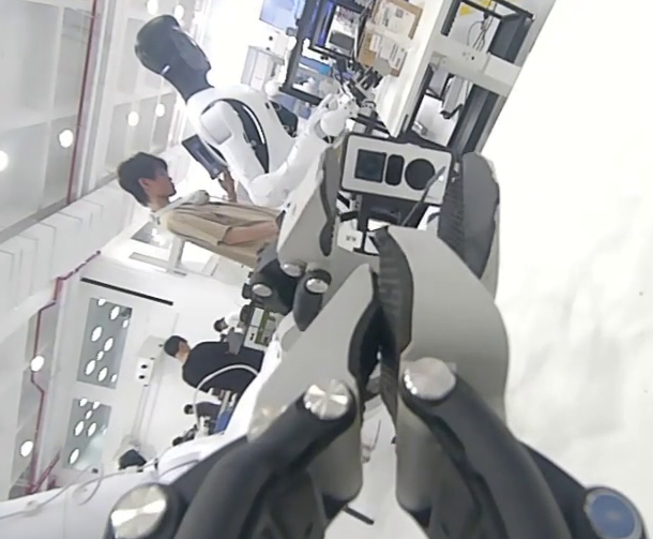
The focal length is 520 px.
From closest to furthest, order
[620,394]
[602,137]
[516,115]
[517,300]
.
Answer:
1. [620,394]
2. [602,137]
3. [517,300]
4. [516,115]

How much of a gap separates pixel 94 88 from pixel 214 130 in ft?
15.817

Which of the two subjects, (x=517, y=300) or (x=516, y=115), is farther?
(x=516, y=115)

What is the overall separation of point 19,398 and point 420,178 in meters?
6.747

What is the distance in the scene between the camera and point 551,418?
11.23 inches

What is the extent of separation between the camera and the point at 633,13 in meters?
0.330

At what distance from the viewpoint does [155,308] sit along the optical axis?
572.3cm

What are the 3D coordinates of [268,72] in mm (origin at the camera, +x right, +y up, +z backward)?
(-589, 2308, -5778)

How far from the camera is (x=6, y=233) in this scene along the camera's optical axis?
556.2 centimetres

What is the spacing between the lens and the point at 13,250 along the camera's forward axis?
526.0 centimetres

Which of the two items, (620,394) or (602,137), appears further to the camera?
(602,137)

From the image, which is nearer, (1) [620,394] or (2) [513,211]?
(1) [620,394]

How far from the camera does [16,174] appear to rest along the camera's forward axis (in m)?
5.455

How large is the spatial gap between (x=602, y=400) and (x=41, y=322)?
640.7cm

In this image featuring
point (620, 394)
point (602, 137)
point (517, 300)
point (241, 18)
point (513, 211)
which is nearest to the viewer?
point (620, 394)

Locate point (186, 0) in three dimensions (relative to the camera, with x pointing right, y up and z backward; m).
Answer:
(-1.515, 3.088, -5.787)

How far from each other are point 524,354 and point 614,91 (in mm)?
202

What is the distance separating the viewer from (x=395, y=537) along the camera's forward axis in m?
1.999

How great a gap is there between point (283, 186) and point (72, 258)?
503.8 cm

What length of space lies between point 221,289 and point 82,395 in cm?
201.7

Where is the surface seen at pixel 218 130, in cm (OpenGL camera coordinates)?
(-32.8, 46.2, -165.7)

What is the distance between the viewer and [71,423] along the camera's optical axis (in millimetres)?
5947

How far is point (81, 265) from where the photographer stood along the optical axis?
5.944m
